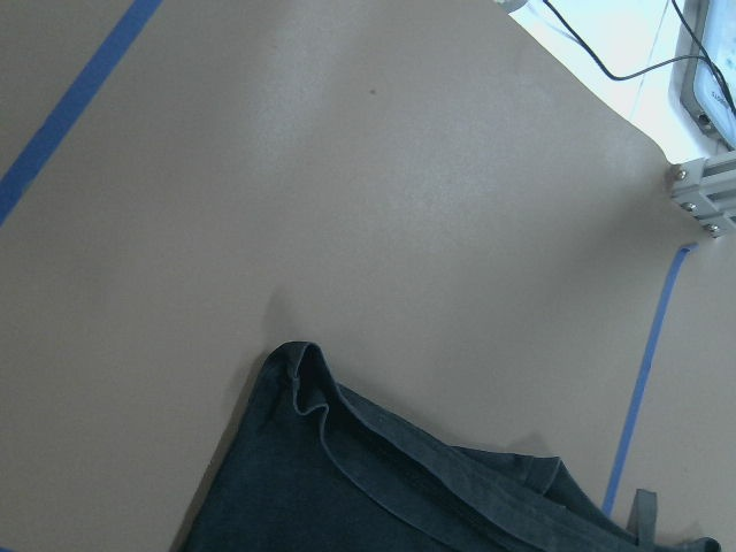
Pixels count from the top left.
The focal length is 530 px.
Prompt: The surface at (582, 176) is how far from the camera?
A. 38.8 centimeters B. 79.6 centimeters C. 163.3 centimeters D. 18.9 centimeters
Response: A.

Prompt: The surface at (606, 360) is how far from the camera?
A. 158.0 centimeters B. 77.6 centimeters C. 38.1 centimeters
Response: C.

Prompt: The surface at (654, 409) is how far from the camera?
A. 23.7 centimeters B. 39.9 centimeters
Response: B.

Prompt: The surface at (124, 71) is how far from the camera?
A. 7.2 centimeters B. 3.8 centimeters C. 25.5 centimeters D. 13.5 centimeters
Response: C.

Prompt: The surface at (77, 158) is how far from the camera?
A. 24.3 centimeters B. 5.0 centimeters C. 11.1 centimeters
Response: A.

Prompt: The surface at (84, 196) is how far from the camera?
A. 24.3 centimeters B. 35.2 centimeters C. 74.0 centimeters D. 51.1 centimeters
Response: A.

